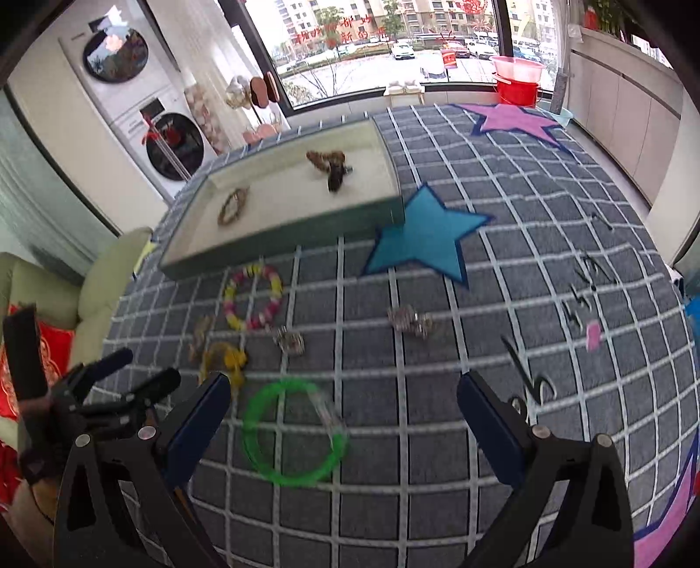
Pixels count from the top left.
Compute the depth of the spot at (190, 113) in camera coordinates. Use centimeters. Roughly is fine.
129
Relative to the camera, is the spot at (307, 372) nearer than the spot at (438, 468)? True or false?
False
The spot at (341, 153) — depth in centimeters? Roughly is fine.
30
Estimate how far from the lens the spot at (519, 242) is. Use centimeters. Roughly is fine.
19
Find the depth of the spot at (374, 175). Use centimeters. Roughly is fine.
29
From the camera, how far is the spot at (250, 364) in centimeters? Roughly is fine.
20
